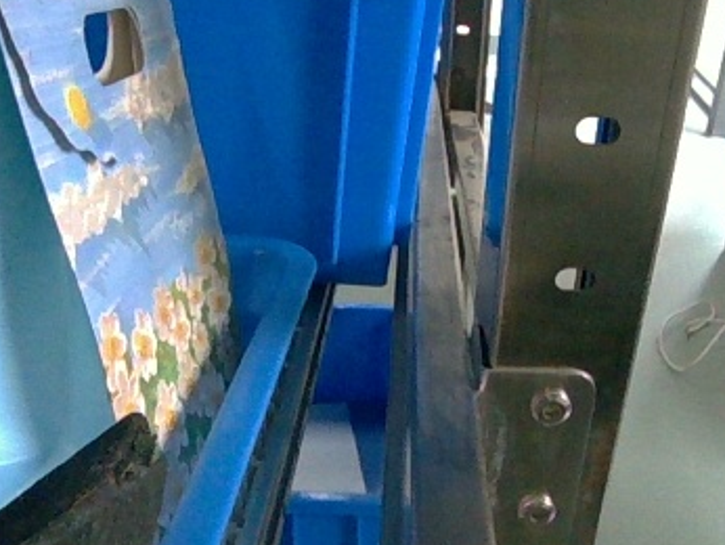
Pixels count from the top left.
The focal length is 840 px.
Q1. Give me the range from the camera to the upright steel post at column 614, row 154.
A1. The upright steel post at column 614, row 154 sits about 234 mm away.

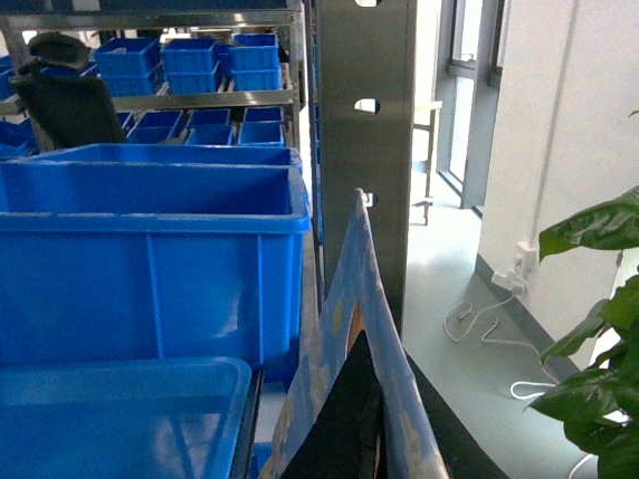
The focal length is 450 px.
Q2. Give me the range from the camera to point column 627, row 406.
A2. Point column 627, row 406 sits about 762 mm away.

